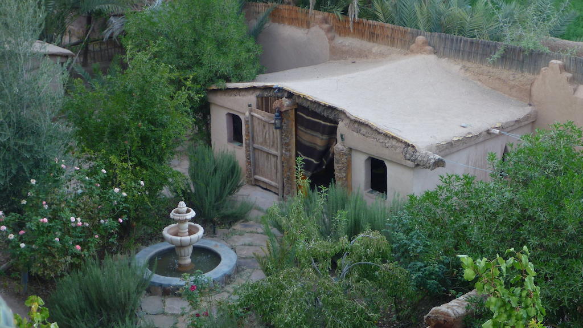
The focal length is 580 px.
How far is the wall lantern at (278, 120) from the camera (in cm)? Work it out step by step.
Edges: (278, 109), (278, 129)
Real size: about 37.2 cm
Apparent size = 129 - 109 = 20 px
Depth = focal length * real size / apparent size = 580 * 37.2 / 20 = 1078.8 cm
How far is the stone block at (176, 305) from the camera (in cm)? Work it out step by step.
Edges: (164, 308), (188, 307)
Real size: about 32.5 cm
Apparent size = sqrt((188 - 164)^2 + (308 - 307)^2) = 24 px
Depth = focal length * real size / apparent size = 580 * 32.5 / 24 = 785.4 cm
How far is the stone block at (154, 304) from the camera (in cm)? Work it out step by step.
Edges: (141, 305), (164, 305)
Real size: about 30.2 cm
Apparent size = 164 - 141 = 23 px
Depth = focal length * real size / apparent size = 580 * 30.2 / 23 = 761.6 cm
